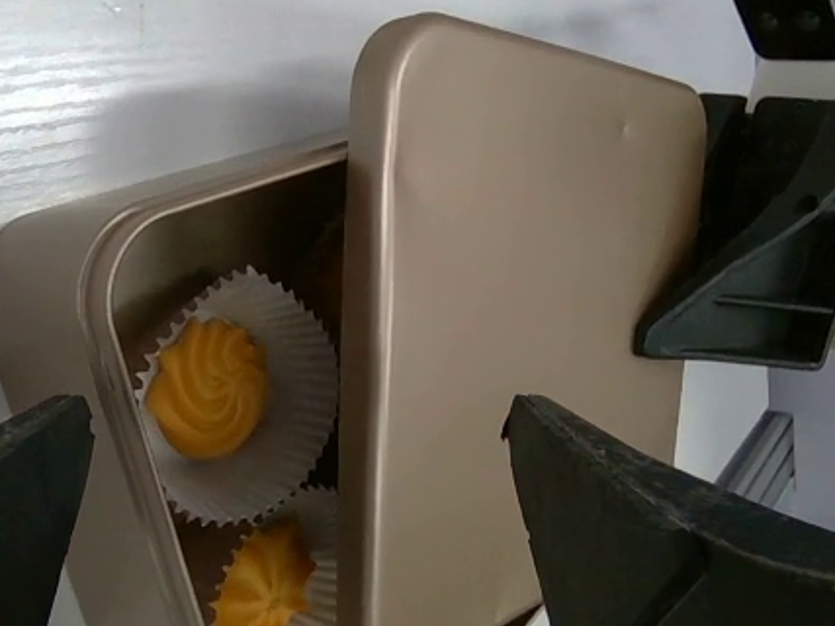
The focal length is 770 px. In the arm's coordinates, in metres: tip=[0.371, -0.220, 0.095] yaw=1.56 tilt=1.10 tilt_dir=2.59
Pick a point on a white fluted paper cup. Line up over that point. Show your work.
White fluted paper cup: at (225, 490)
Where the gripper would land: (88, 381)
Gap right in the image ≈ 0.035 m
Gap up in the image ≈ -0.033 m
Image right, in the arm's axes = (cos(yaw), sin(yaw)) = (cos(1.56), sin(1.56)) = (0.011, 1.000)
Image up, in the arm's axes = (-sin(yaw), cos(yaw)) = (-1.000, 0.011)
Move = gap right × image right + gap up × image up = 0.035 × (0.011, 1.000) + (-0.033) × (-1.000, 0.011) = (0.033, 0.035) m
Goal = tip + move = (0.371, -0.220) + (0.033, 0.035) = (0.404, -0.185) m
Distance to move = √(0.033² + 0.035²) = 0.048 m
Lined up to begin with (within 0.02 m)? 0.048 ≥ 0.02, so no
